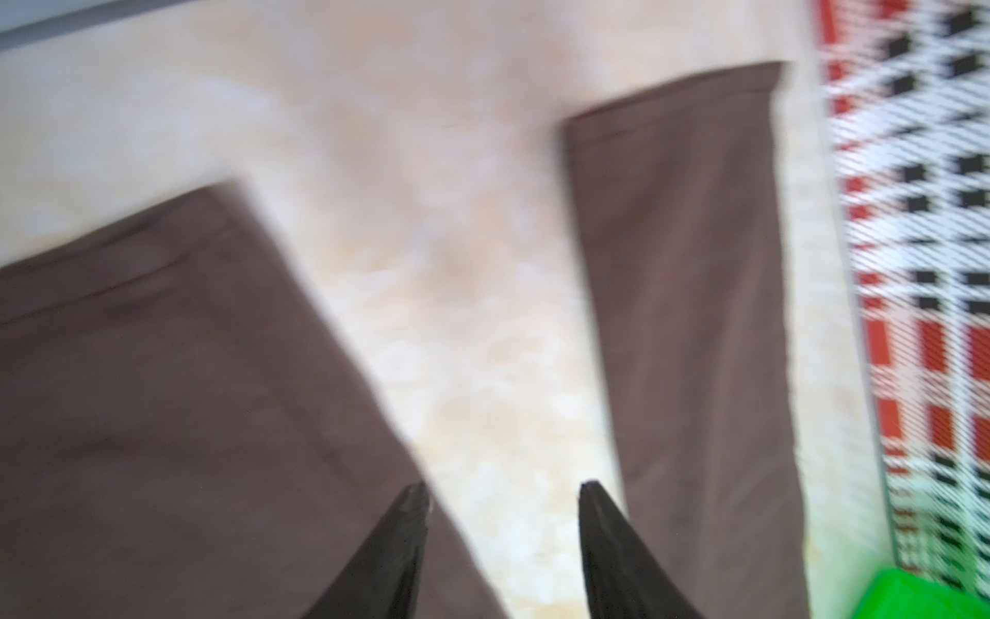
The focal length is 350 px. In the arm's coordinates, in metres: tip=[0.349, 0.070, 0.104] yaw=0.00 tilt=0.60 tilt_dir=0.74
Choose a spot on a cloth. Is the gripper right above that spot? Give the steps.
Cloth: pixel (208, 465)
Going straight down, the gripper lands at: (418, 398)
Error right in the image: about -0.087 m
Error up in the image: about -0.014 m
Image right, in the arm's axes = (cos(yaw), sin(yaw)) = (cos(0.00), sin(0.00)) = (1.000, 0.000)
Image up, in the arm's axes = (-sin(yaw), cos(yaw)) = (0.000, 1.000)
Move = error right * image right + error up * image up = -0.087 * (1.000, 0.000) + (-0.014) * (0.000, 1.000) = (-0.087, -0.014) m
New position = tip + move = (0.349, 0.070) + (-0.087, -0.014) = (0.262, 0.056) m
Length of the move = sqrt((-0.087)^2 + (-0.014)^2) = 0.088 m
Lined up (within 0.02 m)? 0.088 >= 0.02, so no
